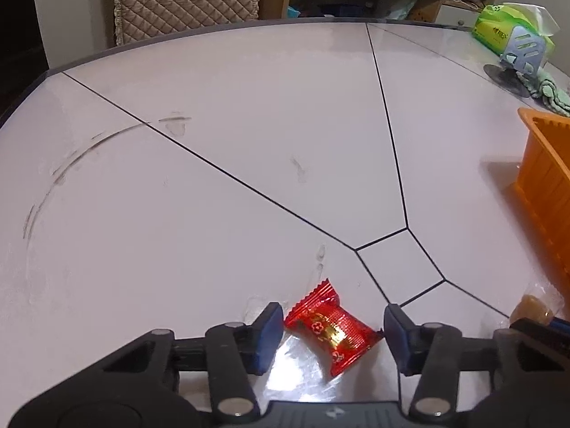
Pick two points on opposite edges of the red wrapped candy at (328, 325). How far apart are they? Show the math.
True span ≈ 4.3 cm
Endpoints: (302, 298), (359, 358)
Apparent span = sqrt((359 - 302)^2 + (358 - 298)^2) = 83 px
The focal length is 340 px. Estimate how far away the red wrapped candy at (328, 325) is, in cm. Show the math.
Distance from the camera = focal length * true span / apparent span = 340 * 4.3 / 83 = 17.6 cm
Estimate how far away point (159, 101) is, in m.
0.259
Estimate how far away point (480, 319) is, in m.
0.201
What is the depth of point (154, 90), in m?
0.267
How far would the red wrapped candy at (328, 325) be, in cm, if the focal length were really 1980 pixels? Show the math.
Distance from the camera = focal length * true span / apparent span = 1980 * 4.3 / 83 = 102.6 cm
